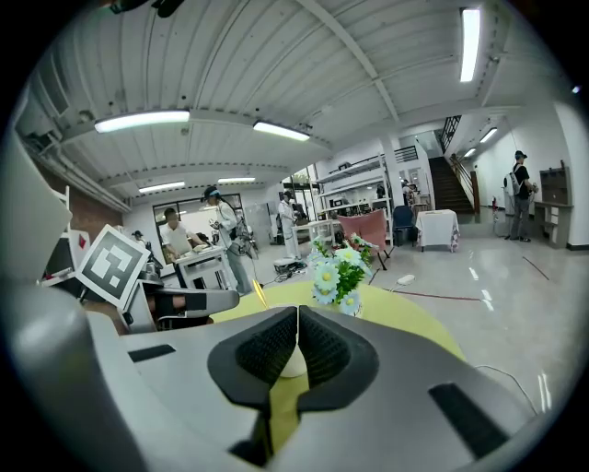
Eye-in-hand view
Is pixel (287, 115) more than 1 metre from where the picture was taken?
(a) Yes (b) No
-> (a) Yes
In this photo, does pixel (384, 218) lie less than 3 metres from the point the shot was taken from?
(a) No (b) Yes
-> (b) Yes
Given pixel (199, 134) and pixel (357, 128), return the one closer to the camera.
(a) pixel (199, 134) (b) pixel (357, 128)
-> (a) pixel (199, 134)
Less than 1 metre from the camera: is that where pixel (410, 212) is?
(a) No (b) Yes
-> (a) No
